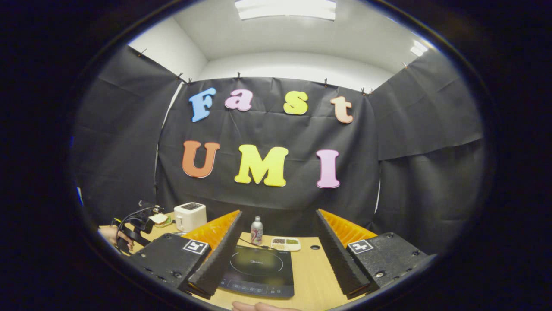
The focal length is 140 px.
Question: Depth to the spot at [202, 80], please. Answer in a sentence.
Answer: The depth at the spot at [202, 80] is 112.9 centimetres.

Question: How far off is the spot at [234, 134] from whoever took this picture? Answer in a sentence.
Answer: The distance from the camera to the spot at [234, 134] comes out to 100.9 centimetres.

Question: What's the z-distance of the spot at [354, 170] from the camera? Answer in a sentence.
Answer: Judging by eye, the spot at [354, 170] is 91.0 centimetres from the camera.

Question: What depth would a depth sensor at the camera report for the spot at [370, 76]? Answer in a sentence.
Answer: The spot at [370, 76] has a depth from the camera of 160.5 centimetres.

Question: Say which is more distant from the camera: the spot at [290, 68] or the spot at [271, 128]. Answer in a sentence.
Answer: Of the spot at [290, 68] and the spot at [271, 128], the one with the larger depth is the spot at [290, 68].

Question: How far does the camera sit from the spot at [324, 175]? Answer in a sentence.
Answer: In camera coordinates, the spot at [324, 175] has a depth of 91.8 centimetres.

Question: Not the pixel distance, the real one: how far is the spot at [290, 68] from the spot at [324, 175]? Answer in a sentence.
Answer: The 3D distance between the spot at [290, 68] and the spot at [324, 175] comes to 186.6 centimetres.

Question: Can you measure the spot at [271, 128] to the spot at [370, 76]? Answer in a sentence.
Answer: The estimated distance from the spot at [370, 76] to the spot at [271, 128] is 229.3 centimetres.

